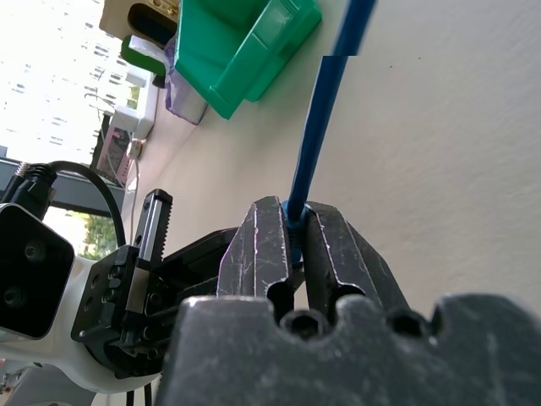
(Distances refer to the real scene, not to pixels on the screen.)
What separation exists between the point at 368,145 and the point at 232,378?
168 mm

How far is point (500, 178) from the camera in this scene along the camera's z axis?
12.3 centimetres

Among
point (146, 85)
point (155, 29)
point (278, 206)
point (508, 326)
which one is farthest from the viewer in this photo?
point (146, 85)

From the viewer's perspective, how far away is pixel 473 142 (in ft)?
0.444

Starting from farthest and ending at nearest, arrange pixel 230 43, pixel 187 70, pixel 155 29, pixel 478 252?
pixel 155 29, pixel 230 43, pixel 187 70, pixel 478 252

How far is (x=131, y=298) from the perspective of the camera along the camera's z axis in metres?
0.141

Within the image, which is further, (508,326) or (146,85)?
(146,85)

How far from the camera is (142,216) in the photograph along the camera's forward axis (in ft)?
0.594

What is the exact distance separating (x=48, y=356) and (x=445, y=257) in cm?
17.2

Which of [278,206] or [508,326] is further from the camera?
[278,206]

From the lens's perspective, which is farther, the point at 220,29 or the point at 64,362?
the point at 220,29

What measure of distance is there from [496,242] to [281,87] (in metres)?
0.220

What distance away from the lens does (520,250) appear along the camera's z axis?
0.111m

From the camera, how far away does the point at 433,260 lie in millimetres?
137

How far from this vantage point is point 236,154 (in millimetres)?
336

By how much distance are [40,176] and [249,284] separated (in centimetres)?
14.1

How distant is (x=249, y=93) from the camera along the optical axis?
12.29 inches

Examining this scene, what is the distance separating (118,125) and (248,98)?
1.653ft

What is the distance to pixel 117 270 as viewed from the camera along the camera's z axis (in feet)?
0.473

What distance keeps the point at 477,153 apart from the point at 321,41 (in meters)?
0.167

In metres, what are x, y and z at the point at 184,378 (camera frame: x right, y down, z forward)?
(-0.010, 0.021, 0.040)

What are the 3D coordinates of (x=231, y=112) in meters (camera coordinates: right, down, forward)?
(-0.032, -0.080, 0.298)

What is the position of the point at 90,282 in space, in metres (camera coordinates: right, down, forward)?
(-0.081, 0.037, 0.151)
